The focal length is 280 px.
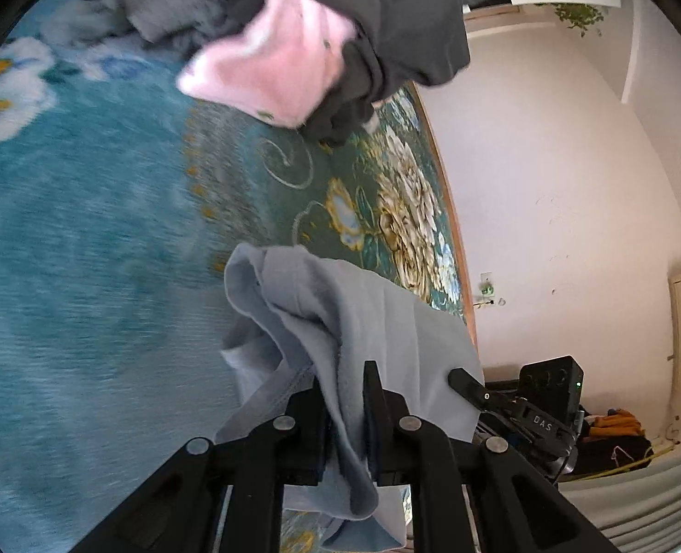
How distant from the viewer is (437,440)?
6.7 centimetres

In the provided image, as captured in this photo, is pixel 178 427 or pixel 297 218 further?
pixel 297 218

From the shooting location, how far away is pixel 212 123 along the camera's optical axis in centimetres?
18.9

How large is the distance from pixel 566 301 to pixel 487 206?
0.905m

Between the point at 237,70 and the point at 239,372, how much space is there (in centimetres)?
22.4

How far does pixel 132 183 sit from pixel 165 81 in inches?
3.93

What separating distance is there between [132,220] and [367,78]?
0.250 m

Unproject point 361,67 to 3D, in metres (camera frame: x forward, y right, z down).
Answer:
(0.228, 0.021, -0.212)

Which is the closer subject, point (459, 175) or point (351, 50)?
point (351, 50)

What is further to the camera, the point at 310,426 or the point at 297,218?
the point at 297,218

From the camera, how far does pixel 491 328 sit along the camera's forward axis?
1.834 metres

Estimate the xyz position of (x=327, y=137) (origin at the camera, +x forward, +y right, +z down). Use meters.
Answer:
(0.310, -0.016, -0.167)

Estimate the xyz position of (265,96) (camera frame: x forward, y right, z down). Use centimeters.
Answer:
(20.7, -6.6, -16.0)

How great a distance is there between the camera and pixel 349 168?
0.369 metres

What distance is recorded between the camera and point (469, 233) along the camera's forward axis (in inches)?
74.81

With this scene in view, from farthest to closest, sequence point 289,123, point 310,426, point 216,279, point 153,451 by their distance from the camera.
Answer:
point 289,123, point 216,279, point 153,451, point 310,426

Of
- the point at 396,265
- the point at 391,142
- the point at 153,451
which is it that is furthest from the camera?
the point at 391,142

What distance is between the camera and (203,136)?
0.181 m

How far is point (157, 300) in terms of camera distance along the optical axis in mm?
136

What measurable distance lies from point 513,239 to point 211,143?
204.6 cm

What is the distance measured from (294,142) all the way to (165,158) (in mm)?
155

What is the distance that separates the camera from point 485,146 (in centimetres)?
174.6

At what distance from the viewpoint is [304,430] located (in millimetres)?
78
